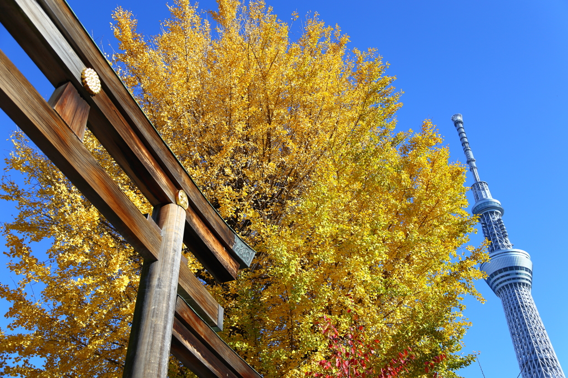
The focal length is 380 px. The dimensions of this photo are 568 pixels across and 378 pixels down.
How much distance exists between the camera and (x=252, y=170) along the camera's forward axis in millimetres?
9492

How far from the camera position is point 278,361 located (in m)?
5.94

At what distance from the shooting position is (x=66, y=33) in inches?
91.3

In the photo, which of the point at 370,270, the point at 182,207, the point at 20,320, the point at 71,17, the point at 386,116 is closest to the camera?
the point at 71,17

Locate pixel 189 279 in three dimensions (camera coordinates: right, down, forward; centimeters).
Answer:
(-83, 79, 333)

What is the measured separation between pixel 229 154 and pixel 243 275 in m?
2.79

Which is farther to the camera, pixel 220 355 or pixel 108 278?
pixel 108 278

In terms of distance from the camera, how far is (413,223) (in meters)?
8.80

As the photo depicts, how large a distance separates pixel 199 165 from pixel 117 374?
174 inches

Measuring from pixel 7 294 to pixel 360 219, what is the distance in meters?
6.00

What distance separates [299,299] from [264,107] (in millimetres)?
5390

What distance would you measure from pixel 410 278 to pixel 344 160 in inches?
126

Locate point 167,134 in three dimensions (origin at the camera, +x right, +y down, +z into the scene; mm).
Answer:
(-2544, -1191, 8266)

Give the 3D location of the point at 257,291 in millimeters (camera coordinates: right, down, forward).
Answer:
(-520, 2020, 7488)

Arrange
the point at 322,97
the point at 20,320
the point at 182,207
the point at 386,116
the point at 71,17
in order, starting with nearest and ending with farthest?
the point at 71,17
the point at 182,207
the point at 20,320
the point at 322,97
the point at 386,116

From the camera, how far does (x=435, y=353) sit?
6.23 meters

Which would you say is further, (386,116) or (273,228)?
(386,116)

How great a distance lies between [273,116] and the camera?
9.57 metres

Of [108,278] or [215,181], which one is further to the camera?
[215,181]

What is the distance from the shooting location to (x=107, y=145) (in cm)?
270

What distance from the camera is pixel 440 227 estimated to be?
8570mm

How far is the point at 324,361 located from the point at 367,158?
4.81m

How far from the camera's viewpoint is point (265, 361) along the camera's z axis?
589 centimetres
